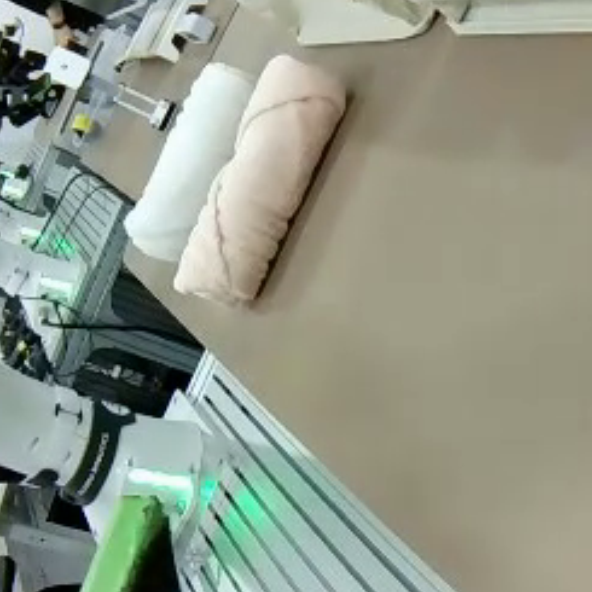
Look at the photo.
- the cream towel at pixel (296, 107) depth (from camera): 68.6 cm
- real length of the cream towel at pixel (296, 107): 20.9 cm
